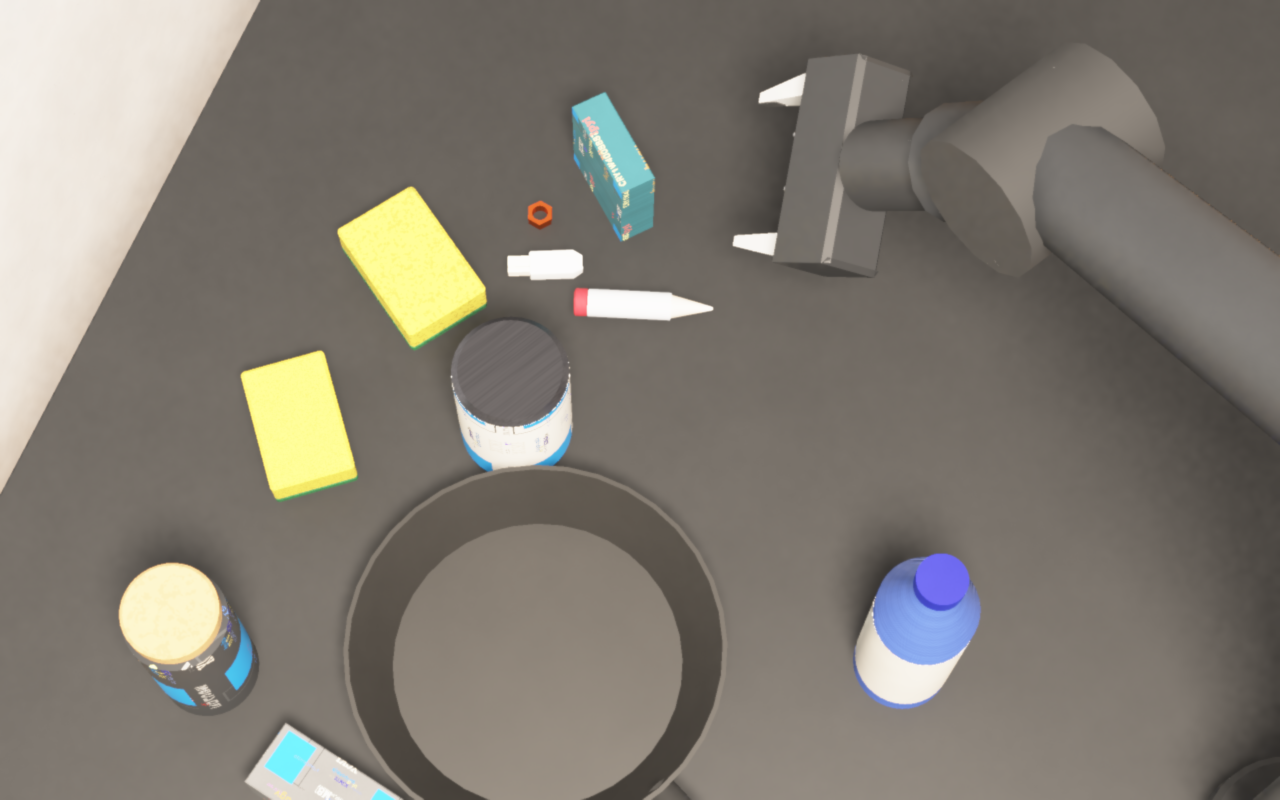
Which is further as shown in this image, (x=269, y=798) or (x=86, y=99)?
(x=86, y=99)

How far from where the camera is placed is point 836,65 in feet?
4.37

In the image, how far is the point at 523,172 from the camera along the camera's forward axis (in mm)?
1549

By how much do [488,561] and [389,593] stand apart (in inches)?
2.75

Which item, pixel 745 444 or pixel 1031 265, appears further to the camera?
pixel 745 444

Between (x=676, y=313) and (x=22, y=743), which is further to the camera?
(x=676, y=313)

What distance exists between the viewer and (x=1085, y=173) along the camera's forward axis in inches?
44.54

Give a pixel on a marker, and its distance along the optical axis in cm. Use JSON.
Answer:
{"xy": [633, 304], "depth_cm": 149.6}

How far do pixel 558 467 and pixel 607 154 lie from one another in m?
0.21

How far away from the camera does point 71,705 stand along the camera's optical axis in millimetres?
1414

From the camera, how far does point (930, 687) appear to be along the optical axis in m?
1.37

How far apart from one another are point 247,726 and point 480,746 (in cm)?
14.9

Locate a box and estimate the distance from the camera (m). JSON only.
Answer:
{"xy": [613, 166], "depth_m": 1.465}

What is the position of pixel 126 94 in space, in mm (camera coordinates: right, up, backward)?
(-413, 246, -1781)

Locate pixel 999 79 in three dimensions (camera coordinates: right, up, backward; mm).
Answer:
(256, 229, -1579)

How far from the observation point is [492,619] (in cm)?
143.3

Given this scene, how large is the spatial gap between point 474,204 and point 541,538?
0.25 meters

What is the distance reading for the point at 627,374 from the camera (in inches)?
58.95

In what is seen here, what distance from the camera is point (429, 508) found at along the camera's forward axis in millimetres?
1419
